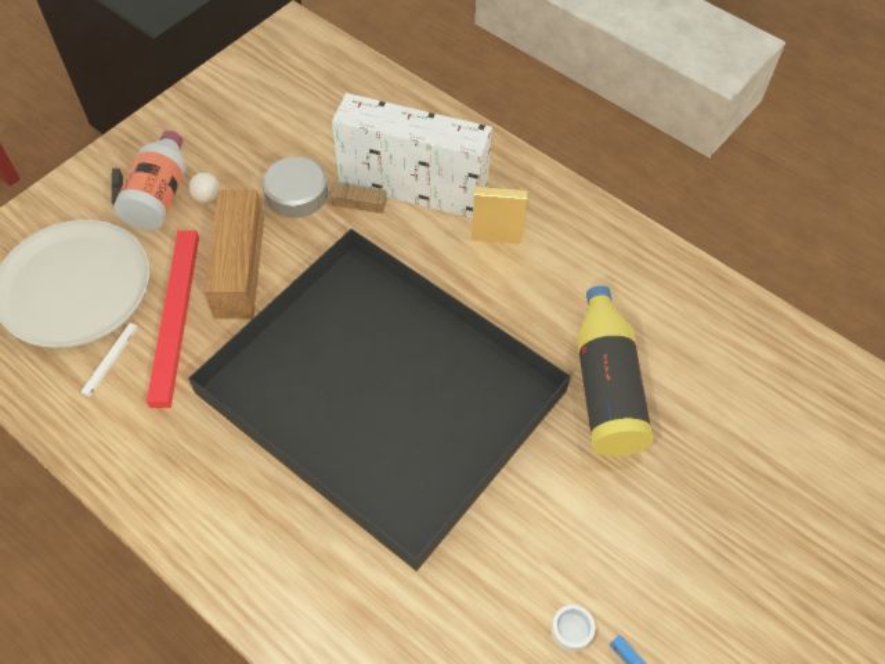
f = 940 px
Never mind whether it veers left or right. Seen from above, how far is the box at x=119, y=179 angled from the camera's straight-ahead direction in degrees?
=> about 11 degrees
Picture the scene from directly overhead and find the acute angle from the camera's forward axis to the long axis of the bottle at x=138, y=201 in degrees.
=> about 9 degrees
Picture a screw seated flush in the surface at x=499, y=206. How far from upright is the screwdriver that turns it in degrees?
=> about 90 degrees
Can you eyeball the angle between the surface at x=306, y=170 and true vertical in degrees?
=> about 90 degrees
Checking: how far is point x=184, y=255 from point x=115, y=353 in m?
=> about 0.156 metres
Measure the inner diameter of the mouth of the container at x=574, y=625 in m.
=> about 0.035 metres
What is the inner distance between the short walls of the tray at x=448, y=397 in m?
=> about 0.339 metres
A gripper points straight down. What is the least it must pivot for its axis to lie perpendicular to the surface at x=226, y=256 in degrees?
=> about 0 degrees
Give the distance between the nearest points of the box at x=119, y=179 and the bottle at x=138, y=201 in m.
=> about 0.012 metres
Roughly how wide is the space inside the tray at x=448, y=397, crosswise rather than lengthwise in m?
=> about 0.280 metres
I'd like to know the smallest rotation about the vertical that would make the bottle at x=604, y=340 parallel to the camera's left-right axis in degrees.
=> about 87 degrees
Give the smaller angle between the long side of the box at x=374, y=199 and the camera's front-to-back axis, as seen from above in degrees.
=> about 81 degrees
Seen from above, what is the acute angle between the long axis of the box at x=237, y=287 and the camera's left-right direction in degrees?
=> about 89 degrees
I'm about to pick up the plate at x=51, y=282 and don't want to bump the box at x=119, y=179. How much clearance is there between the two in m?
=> about 0.036 metres
